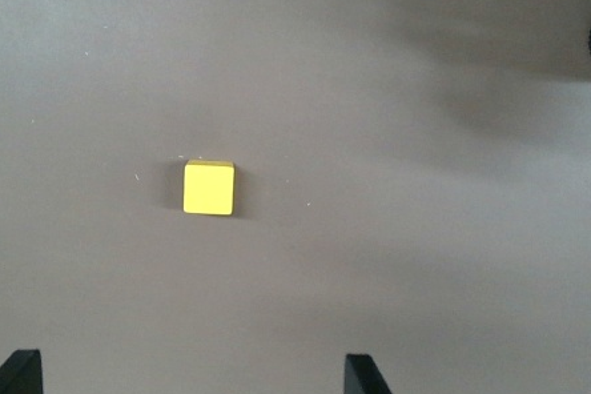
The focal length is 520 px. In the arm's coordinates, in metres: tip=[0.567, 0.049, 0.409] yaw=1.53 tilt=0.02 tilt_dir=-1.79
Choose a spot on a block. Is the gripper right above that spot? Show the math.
Block: pixel (210, 189)
Going straight down, the gripper lands at: (224, 197)
Error right in the picture ~ -0.013 m
Error up in the picture ~ 0.007 m
Picture right, in the arm's axes = (cos(yaw), sin(yaw)) = (cos(1.53), sin(1.53)) = (0.041, 0.999)
Picture up, in the arm's axes = (-sin(yaw), cos(yaw)) = (-0.999, 0.041)
Move = error right * picture right + error up * picture up = -0.013 * (0.041, 0.999) + 0.007 * (-0.999, 0.041) = (-0.008, -0.013) m
Target = tip + move = (0.567, 0.049) + (-0.008, -0.013) = (0.559, 0.036) m
Distance to move = sqrt((-0.008)**2 + (-0.013)**2) = 0.015 m
Lined up (within 0.02 m)? 0.015 < 0.02, so yes
